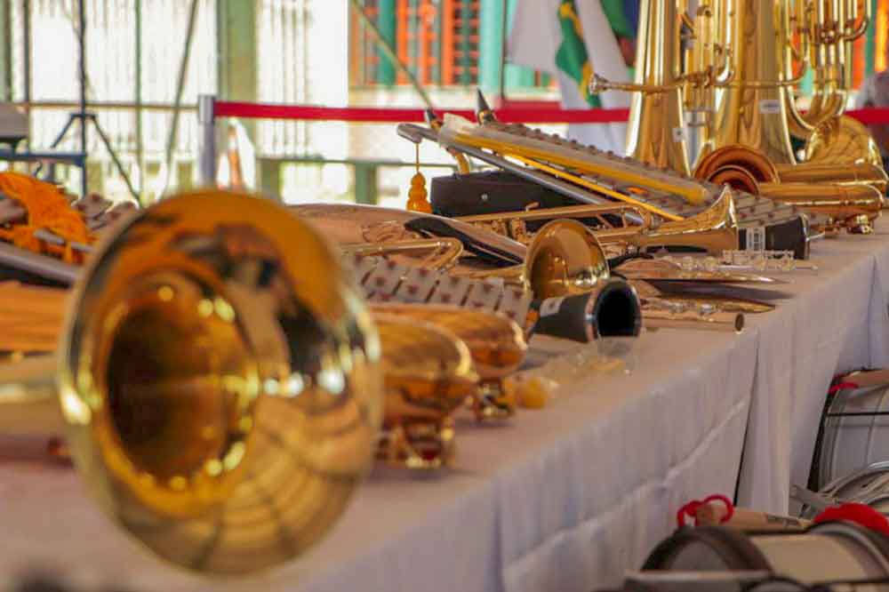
Q: narrower than 7 centimetres, the trumpet bell located at (219,383)? Yes or no?
A: no
